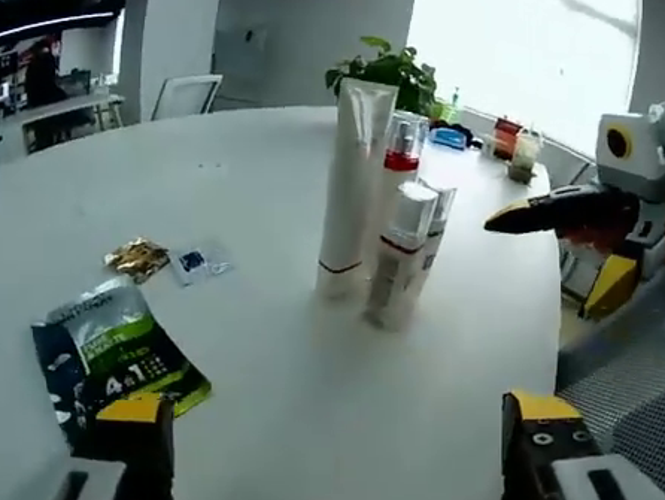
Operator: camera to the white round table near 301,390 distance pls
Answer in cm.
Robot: 20.3 centimetres
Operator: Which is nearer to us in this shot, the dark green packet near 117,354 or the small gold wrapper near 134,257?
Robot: The dark green packet
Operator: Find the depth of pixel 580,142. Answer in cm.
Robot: 163.7 centimetres
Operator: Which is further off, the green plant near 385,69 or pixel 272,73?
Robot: Pixel 272,73
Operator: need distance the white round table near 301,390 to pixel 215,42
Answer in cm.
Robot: 393.2 centimetres
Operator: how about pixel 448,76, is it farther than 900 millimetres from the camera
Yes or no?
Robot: Yes
